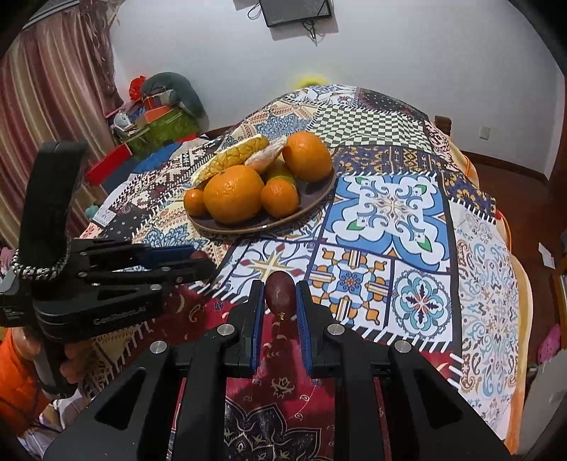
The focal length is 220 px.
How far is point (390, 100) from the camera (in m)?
0.452
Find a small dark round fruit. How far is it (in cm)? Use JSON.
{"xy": [280, 287], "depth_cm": 11.0}
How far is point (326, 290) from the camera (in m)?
0.158
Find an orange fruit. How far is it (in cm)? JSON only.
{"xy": [231, 195], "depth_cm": 20.3}
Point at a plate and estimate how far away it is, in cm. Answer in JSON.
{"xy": [312, 192], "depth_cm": 23.3}
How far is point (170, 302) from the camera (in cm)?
17.6
